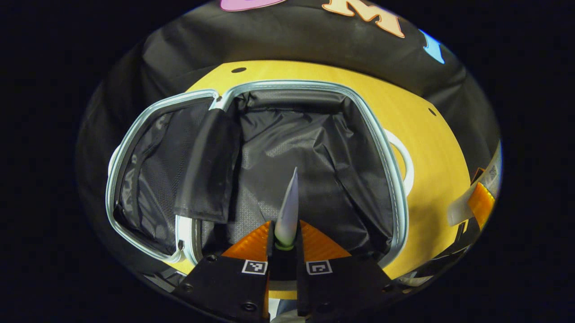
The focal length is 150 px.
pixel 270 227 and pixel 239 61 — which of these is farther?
pixel 239 61

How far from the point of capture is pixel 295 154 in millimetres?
216

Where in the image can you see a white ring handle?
(407, 161)

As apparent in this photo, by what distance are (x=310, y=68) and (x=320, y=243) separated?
1.790 ft

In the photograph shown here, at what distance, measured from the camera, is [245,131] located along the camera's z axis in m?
0.232

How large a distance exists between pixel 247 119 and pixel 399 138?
327 millimetres

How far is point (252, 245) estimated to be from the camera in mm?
89

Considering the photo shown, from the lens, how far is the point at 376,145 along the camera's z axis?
0.552ft

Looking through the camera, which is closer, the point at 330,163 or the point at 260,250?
the point at 260,250

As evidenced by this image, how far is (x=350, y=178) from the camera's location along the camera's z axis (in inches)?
7.77

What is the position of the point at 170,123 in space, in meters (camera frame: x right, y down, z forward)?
(-0.232, -0.091, 0.206)

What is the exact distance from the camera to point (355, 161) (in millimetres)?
202

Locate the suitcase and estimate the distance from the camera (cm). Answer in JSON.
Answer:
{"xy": [386, 161], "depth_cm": 14.9}

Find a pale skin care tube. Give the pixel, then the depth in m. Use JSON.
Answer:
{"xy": [289, 209], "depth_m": 0.117}

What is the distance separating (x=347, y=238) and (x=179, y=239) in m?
0.196

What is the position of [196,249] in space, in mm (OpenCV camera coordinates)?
(-87, 95, 93)

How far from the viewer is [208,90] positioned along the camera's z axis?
209 millimetres

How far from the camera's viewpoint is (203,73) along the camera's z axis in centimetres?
46.0

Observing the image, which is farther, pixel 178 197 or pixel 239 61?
pixel 239 61

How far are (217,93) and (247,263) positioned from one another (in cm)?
27.3
